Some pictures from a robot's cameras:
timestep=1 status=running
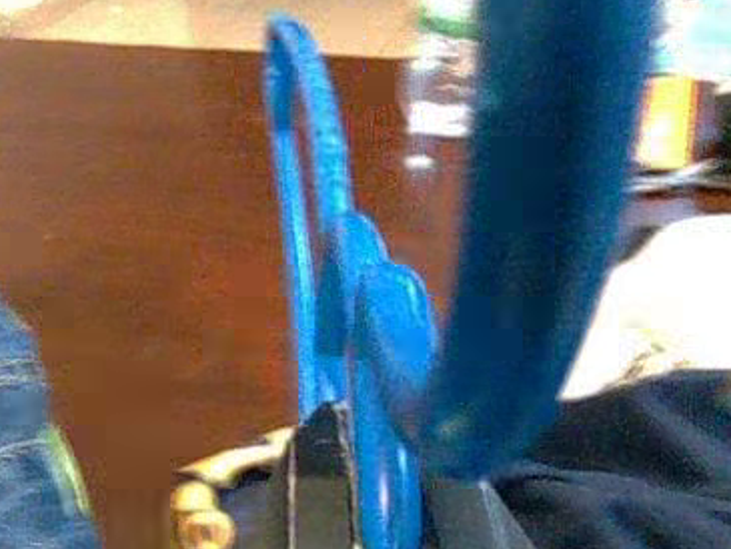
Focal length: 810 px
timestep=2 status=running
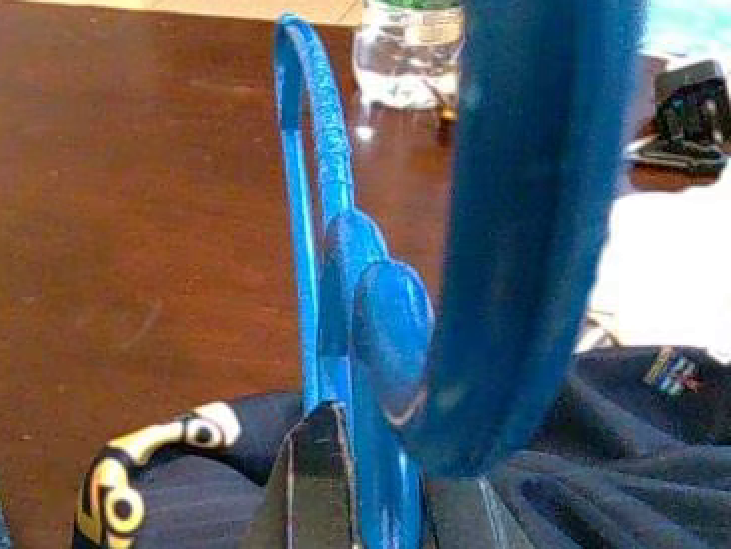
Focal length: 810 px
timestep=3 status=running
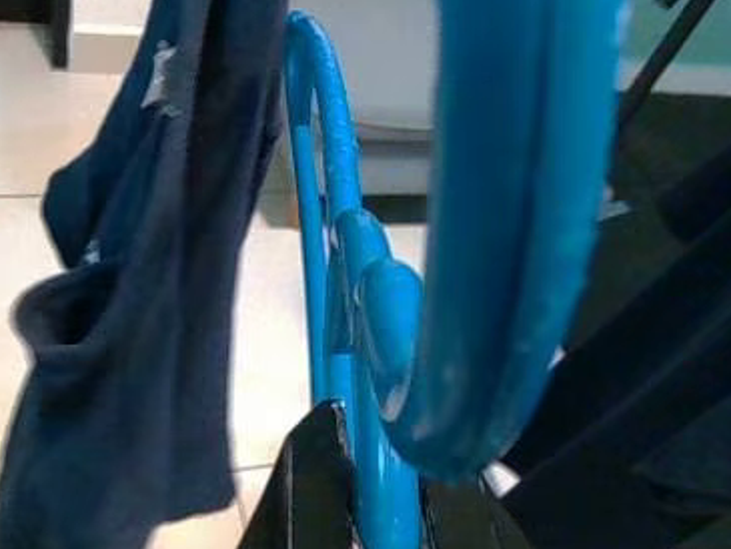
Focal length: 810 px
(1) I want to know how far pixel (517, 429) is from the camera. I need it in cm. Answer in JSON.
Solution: {"result_cm": 5.6}
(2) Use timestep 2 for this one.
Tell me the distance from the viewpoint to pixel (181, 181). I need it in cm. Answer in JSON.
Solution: {"result_cm": 47.8}
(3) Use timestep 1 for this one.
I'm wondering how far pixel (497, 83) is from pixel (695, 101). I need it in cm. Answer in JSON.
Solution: {"result_cm": 60.5}
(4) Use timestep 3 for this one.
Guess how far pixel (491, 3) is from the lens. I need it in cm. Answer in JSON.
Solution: {"result_cm": 4.7}
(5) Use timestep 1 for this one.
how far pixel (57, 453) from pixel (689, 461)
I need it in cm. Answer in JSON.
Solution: {"result_cm": 18.0}
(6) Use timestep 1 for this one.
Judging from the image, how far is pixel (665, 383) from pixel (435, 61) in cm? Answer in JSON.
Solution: {"result_cm": 30.8}
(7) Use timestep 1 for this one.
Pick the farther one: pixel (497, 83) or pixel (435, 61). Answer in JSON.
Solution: {"result": "pixel (435, 61)"}
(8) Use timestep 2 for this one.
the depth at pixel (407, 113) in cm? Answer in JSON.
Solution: {"result_cm": 55.3}
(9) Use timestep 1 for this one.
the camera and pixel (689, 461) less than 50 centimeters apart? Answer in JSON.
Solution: {"result": true}
